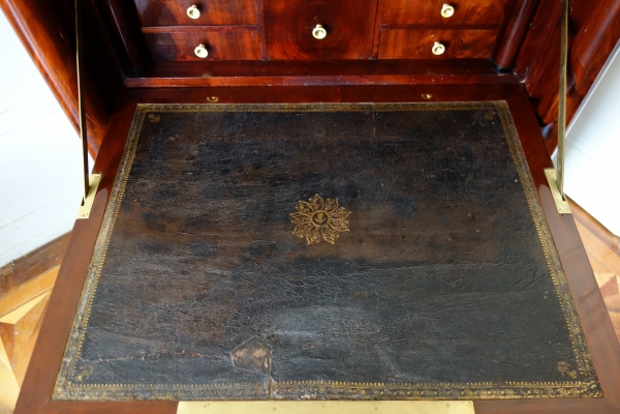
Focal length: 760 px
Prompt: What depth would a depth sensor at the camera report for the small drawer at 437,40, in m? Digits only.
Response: 1.55

